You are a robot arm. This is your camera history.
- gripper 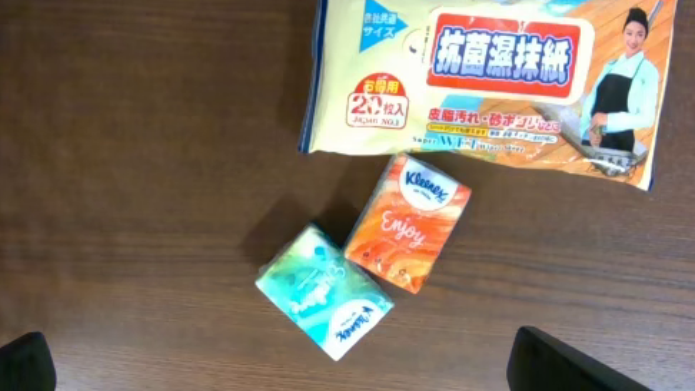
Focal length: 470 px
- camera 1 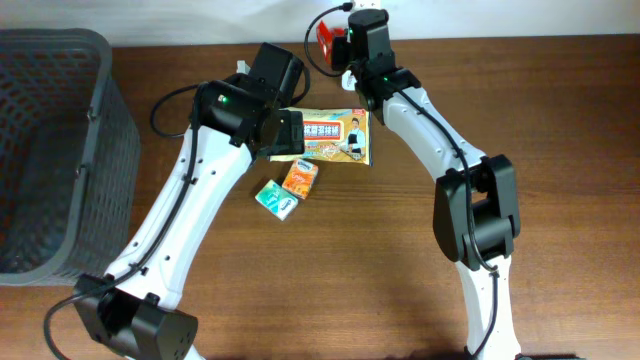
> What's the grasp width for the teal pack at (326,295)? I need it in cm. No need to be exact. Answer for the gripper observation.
5
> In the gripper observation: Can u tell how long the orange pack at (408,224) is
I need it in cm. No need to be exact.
7
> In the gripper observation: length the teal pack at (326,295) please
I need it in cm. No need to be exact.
7
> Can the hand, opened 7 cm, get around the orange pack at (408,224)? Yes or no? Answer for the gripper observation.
yes
